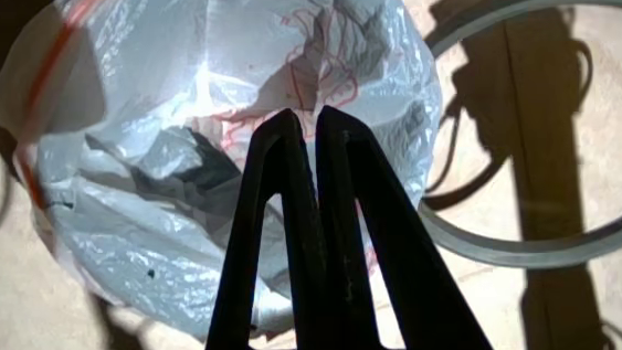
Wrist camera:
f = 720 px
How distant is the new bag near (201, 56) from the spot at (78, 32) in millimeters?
153
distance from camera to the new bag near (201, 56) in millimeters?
518
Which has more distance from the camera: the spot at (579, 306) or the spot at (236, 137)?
spot at (579, 306)
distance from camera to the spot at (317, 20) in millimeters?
470
